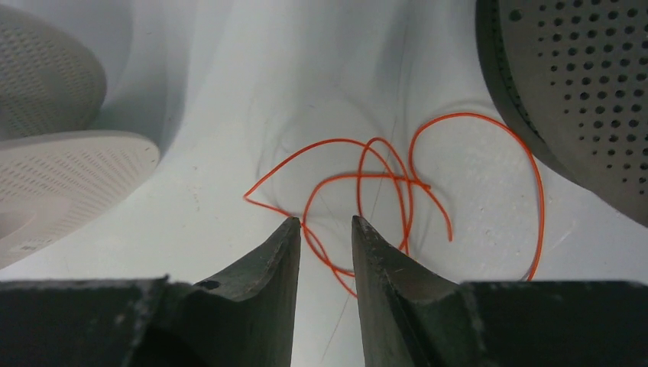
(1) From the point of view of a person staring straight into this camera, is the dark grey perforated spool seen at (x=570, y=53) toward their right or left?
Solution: left
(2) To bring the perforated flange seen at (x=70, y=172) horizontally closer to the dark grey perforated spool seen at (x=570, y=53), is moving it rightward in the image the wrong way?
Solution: no
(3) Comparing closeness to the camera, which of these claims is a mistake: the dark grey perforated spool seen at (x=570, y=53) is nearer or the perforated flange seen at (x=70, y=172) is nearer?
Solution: the perforated flange is nearer
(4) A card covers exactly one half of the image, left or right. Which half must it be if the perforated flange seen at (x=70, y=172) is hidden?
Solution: left
